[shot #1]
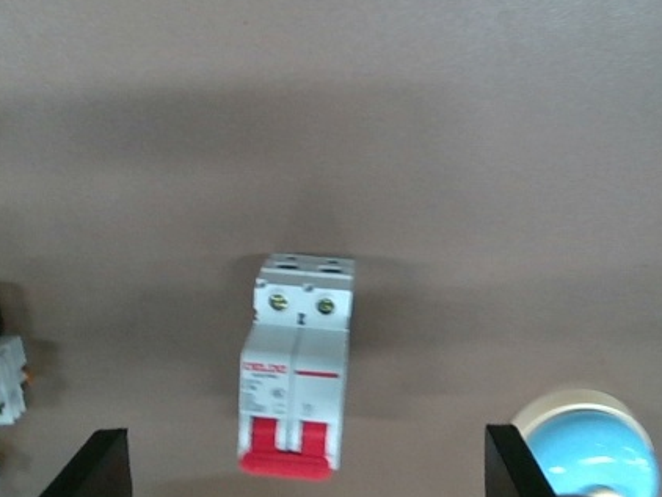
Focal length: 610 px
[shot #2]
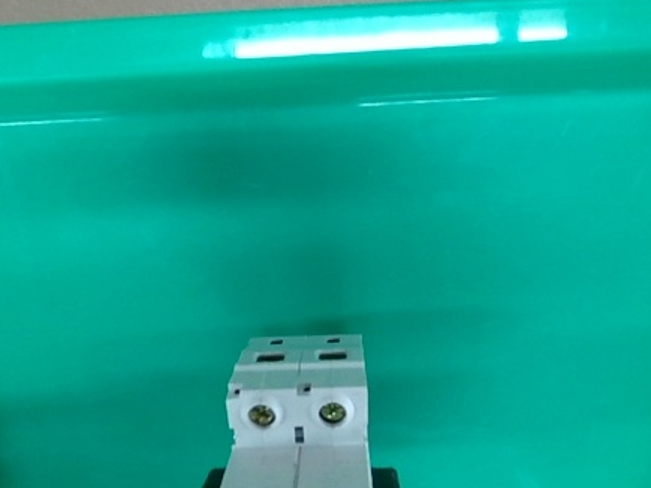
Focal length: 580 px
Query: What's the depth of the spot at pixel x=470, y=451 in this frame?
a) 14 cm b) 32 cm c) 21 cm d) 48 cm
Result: c)
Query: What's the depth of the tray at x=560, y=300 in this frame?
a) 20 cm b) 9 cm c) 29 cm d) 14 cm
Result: a)
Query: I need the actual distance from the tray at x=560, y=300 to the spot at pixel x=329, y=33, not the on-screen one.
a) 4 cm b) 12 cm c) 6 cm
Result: b)
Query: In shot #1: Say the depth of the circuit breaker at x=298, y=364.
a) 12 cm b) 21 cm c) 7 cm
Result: b)
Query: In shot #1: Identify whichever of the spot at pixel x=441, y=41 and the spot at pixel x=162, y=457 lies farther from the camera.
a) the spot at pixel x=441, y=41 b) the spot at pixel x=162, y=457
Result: b)
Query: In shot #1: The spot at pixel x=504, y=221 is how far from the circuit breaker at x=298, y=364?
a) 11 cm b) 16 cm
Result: a)
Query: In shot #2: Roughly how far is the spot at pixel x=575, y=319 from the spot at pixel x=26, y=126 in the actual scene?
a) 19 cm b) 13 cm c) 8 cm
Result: a)
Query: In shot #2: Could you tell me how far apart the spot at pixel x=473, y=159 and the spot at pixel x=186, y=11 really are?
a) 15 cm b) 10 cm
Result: b)
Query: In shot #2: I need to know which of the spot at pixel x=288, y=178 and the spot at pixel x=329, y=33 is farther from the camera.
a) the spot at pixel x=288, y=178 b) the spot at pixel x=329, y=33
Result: a)
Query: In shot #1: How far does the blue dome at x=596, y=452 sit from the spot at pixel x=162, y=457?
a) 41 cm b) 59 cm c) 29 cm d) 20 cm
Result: d)
